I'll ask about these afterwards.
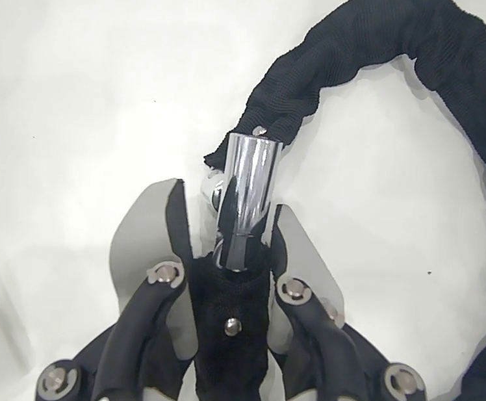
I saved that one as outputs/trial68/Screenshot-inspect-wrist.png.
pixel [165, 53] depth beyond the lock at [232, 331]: 5.6 cm.
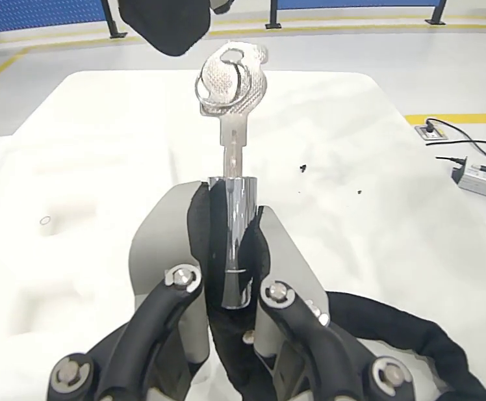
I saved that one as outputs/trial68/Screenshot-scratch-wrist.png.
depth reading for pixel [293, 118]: 49.0 cm.
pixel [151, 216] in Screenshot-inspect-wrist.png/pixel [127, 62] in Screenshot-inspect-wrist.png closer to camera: Pixel [151, 216] in Screenshot-inspect-wrist.png.
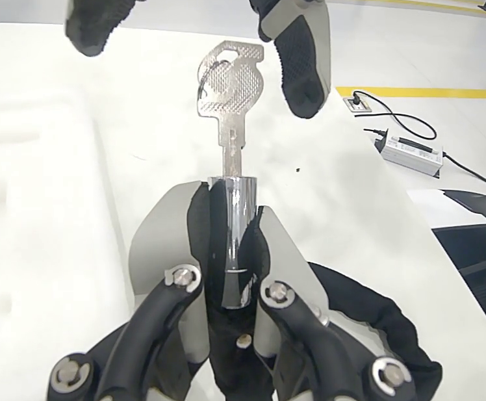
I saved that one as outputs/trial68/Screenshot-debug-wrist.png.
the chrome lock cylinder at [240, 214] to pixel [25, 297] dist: 16.6 cm.
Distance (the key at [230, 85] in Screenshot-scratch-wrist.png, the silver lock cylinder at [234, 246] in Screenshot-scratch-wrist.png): 5.6 cm.
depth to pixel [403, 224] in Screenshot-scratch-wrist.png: 32.9 cm.
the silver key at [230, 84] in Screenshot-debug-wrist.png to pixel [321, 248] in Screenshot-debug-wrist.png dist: 21.2 cm.
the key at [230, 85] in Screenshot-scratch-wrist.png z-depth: 11.0 cm.
